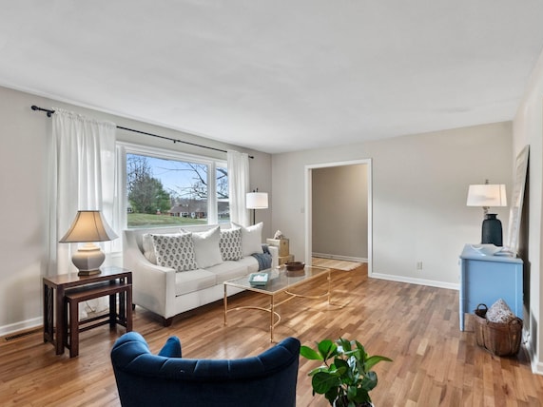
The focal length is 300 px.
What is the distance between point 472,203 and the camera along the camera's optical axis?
348cm

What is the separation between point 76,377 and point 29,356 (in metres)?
0.65

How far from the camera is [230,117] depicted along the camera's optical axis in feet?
12.1

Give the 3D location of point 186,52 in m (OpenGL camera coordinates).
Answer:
(-0.61, 1.09, -2.16)

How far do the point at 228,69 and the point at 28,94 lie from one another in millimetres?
2117

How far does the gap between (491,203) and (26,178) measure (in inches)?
193

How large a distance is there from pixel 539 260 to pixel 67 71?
391 cm

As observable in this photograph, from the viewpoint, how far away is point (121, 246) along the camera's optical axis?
11.8 ft

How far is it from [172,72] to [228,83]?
0.48 meters

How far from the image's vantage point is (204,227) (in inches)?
182

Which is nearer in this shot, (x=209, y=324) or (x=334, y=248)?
(x=209, y=324)

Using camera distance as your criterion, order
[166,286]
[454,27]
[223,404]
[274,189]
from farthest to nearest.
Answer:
[274,189] > [166,286] > [454,27] > [223,404]

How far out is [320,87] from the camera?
9.18 ft

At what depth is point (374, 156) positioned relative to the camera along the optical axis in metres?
4.97

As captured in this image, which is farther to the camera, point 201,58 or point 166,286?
point 166,286

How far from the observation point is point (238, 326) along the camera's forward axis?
3.02 metres

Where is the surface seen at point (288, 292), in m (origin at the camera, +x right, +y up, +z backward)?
(0.24, -1.26, -4.21)

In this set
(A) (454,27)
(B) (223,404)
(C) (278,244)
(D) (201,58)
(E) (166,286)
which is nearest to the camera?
(B) (223,404)

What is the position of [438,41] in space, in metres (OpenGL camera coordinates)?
(1.12, 1.09, -1.99)

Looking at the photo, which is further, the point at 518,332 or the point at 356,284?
the point at 356,284

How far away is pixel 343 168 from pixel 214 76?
15.2 ft

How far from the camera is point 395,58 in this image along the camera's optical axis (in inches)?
87.9

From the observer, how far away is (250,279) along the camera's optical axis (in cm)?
319
